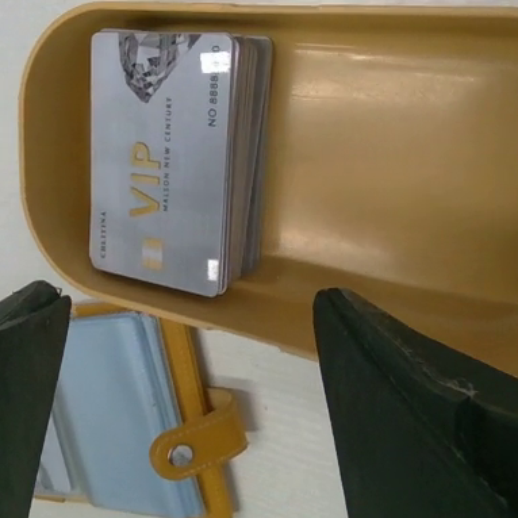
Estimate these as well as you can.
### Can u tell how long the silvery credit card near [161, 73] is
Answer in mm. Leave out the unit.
85

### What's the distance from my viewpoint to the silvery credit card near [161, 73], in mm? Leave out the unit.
191

